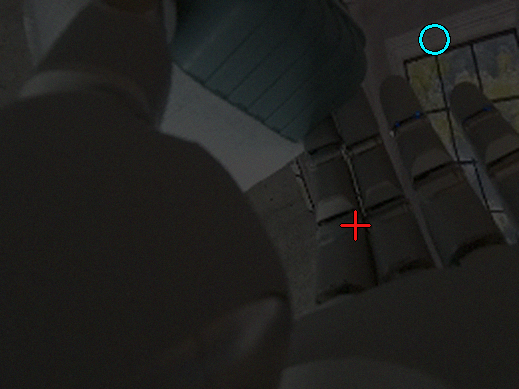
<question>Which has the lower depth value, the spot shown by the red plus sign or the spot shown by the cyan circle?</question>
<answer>the spot shown by the red plus sign</answer>
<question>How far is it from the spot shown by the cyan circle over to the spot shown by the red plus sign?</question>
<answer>0.458 m</answer>
